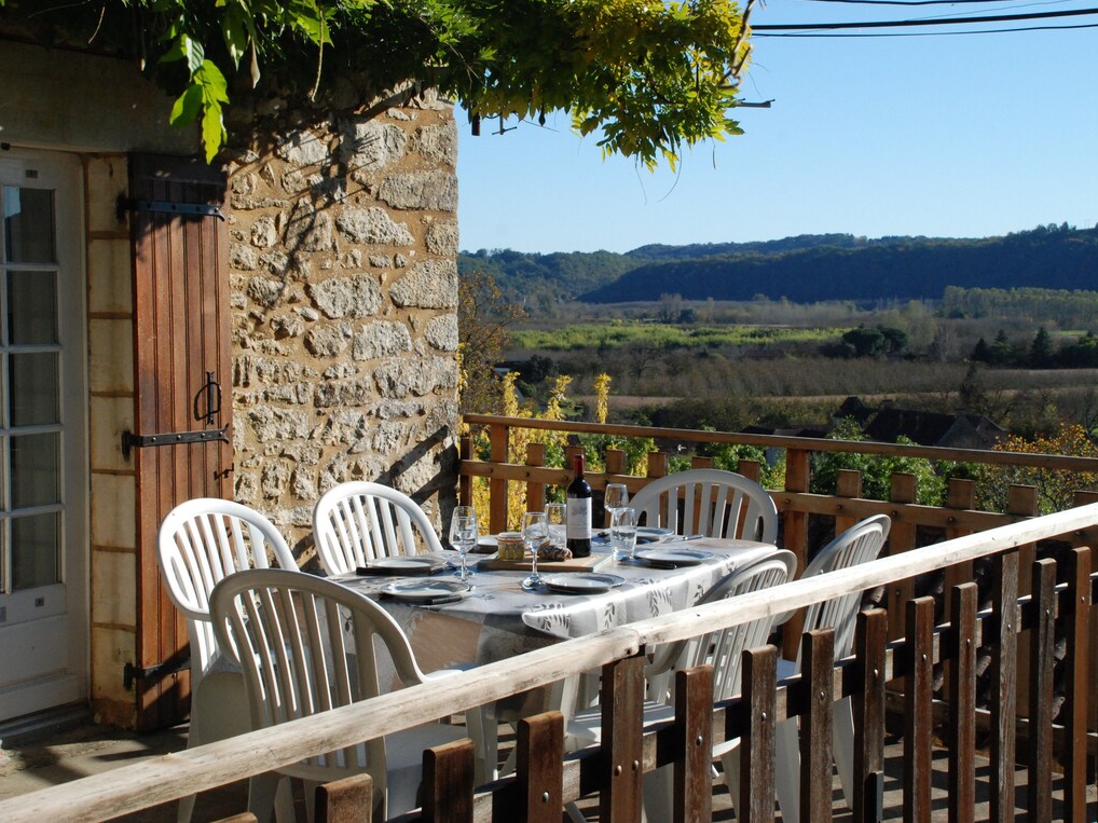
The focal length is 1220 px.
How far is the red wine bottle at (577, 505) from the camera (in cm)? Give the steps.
Edge pixels: (579, 454), (579, 557)
Real span ≈ 29.3 cm
Span in the image = 557 - 454 = 103 px
Depth = focal length × real span / span in the image = 1220 × 29.3 / 103 = 347.0 cm
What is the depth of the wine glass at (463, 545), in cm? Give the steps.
Edge pixels: (463, 505), (463, 580)
Real span ≈ 20.3 cm
Span in the image = 580 - 505 = 75 px
Depth = focal length × real span / span in the image = 1220 × 20.3 / 75 = 330.2 cm
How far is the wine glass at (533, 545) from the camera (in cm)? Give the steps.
Edge pixels: (534, 511), (533, 589)
Real span ≈ 22.3 cm
Span in the image = √((534 - 533)² + (589 - 511)²) = 78 px
Depth = focal length × real span / span in the image = 1220 × 22.3 / 78 = 348.8 cm
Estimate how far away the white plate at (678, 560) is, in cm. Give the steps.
Edge pixels: (633, 555), (713, 557)
Real span ≈ 22.6 cm
Span in the image = √((713 - 633)² + (557 - 555)²) = 80 px
Depth = focal length × real span / span in the image = 1220 × 22.6 / 80 = 344.6 cm
